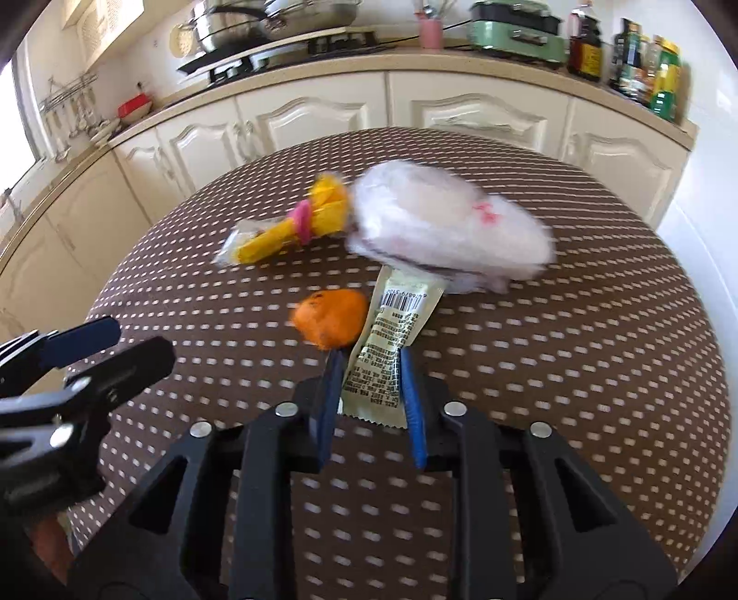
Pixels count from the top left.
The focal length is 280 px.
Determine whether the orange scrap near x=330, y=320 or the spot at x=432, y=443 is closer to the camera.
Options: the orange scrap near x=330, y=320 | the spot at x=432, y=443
the spot at x=432, y=443

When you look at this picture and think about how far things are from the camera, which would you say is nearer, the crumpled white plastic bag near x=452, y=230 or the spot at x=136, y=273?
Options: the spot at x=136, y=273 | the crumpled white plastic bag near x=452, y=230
the crumpled white plastic bag near x=452, y=230

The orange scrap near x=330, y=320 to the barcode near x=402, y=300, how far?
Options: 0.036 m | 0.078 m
0.036 m

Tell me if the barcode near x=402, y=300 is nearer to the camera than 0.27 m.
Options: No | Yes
Yes

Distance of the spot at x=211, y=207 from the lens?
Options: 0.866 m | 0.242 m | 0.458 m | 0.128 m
0.242 m

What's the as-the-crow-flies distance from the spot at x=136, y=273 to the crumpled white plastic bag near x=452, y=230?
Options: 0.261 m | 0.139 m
0.261 m

